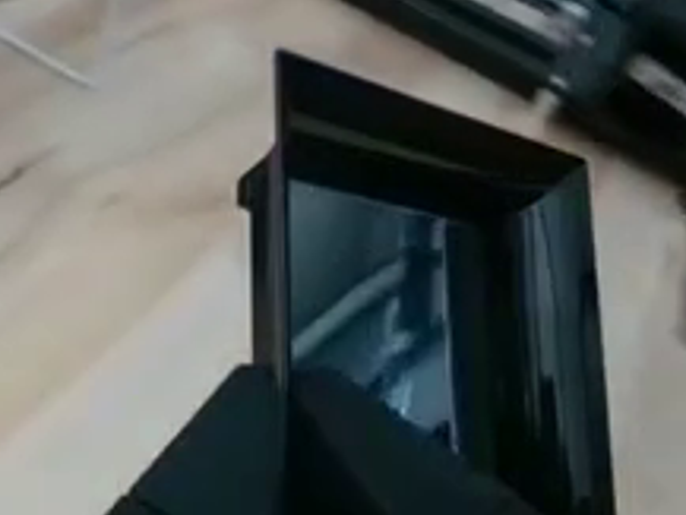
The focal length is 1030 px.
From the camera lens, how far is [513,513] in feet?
0.24

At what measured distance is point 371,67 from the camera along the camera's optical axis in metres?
0.62

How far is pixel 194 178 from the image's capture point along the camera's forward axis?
0.45 m

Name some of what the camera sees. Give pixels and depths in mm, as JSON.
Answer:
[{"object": "small square glossy black plate", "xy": [425, 333], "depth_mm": 132}]

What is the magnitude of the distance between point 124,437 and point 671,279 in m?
0.34

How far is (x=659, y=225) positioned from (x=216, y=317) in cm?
31.9

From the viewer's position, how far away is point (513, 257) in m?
0.14

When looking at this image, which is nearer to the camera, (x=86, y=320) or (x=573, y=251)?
(x=573, y=251)

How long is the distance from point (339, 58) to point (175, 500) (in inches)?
21.90

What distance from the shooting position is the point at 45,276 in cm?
35.8

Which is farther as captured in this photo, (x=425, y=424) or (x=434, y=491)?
(x=425, y=424)

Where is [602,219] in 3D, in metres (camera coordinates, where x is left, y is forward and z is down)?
(-0.137, 0.579, -0.021)

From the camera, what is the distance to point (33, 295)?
1.142 feet

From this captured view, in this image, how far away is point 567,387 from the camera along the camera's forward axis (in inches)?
5.18

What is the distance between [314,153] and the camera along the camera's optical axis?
0.412 ft

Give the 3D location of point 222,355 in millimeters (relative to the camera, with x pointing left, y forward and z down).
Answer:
(44, 367, 35)

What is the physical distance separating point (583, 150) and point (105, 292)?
369 mm

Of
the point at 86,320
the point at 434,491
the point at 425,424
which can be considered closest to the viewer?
the point at 434,491
